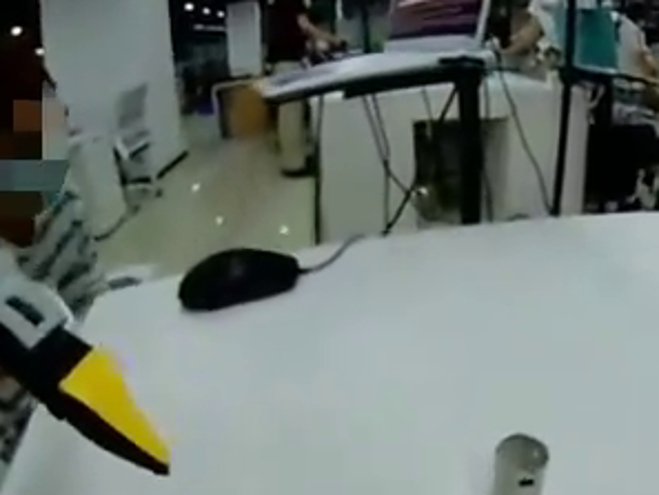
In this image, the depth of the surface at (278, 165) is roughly 414.9 centimeters.
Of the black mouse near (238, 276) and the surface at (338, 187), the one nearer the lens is the black mouse near (238, 276).
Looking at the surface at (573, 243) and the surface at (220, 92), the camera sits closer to the surface at (573, 243).
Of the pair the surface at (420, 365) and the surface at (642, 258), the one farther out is the surface at (642, 258).
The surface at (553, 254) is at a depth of 41.3 centimeters.
